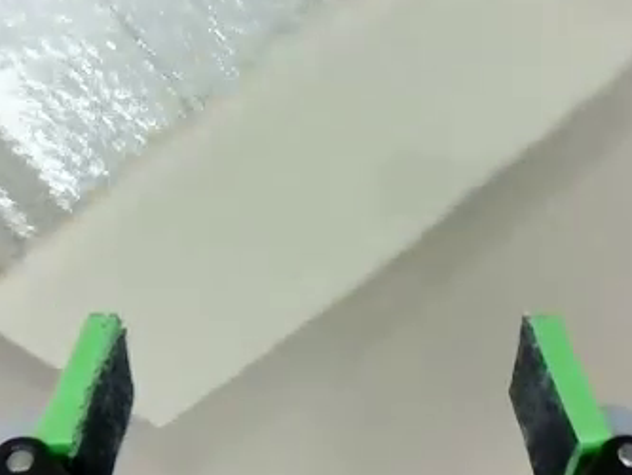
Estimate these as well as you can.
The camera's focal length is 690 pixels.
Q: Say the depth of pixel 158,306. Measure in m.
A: Roughly 0.305m.
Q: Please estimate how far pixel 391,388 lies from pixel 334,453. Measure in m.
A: Roughly 0.054m.
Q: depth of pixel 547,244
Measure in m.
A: Roughly 0.390m.
